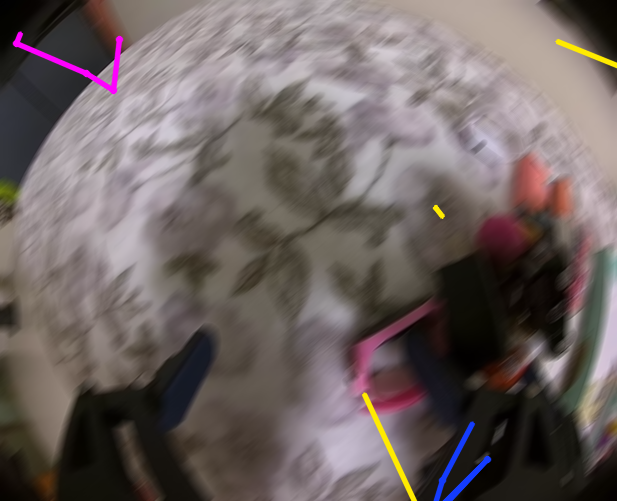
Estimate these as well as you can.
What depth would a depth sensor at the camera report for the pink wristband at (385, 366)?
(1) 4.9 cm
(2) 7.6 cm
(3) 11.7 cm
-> (3)
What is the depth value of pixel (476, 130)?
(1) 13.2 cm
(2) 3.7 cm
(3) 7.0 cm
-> (1)
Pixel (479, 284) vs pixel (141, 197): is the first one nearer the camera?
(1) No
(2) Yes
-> (2)
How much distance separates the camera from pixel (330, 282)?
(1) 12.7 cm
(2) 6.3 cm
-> (1)
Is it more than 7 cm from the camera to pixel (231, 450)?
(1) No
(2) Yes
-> (2)
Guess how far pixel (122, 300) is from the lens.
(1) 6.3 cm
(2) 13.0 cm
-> (2)
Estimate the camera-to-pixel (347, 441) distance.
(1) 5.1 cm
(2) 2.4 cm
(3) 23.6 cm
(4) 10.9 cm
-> (4)
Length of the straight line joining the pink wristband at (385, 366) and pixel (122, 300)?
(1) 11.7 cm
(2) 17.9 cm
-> (2)
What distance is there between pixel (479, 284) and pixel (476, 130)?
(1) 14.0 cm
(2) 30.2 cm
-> (1)
